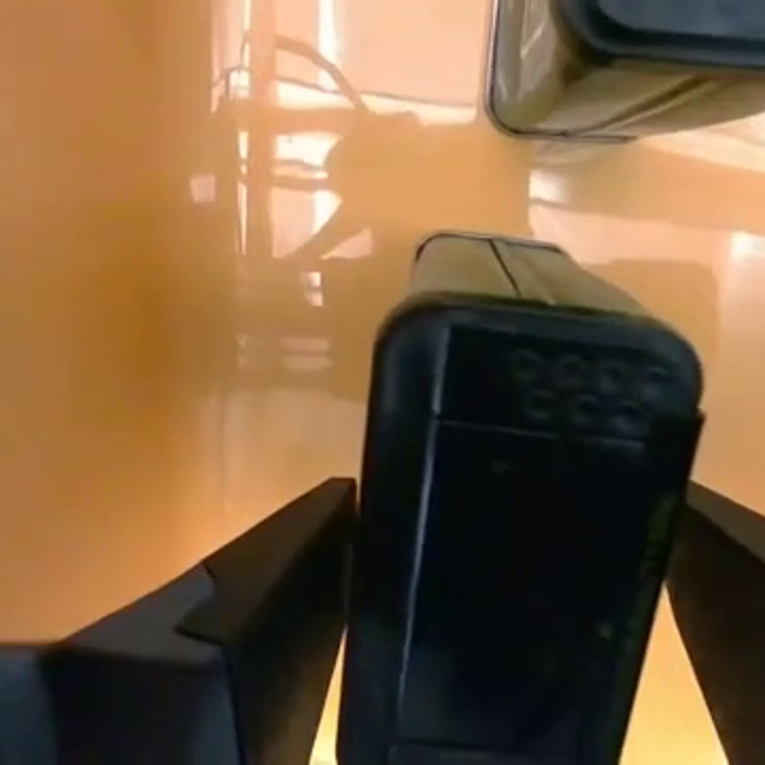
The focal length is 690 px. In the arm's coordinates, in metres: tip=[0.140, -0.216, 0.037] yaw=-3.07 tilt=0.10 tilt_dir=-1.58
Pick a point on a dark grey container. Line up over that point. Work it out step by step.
Dark grey container: at (519, 530)
Where the gripper would land: (508, 502)
Error right in the image ≈ -0.001 m
Error up in the image ≈ 0.009 m, ignoring height (the point only appears below the landing spot because of the viewpoint)
Image right, in the arm's axes = (cos(yaw), sin(yaw)) = (cos(-3.07), sin(-3.07)) = (-0.997, -0.072)
Image up, in the arm's axes = (-sin(yaw), cos(yaw)) = (0.072, -0.997)
Move = error right × image right + error up × image up = -0.001 × (-0.997, -0.072) + 0.009 × (0.072, -0.997) = (0.002, -0.009) m
Target = tip + move = (0.140, -0.216) + (0.002, -0.009) = (0.142, -0.225) m
Length of the move = √(0.002² + (-0.009)²) = 0.009 m
Lined up before the move (within 0.02 m)? 0.009 < 0.02, so yes
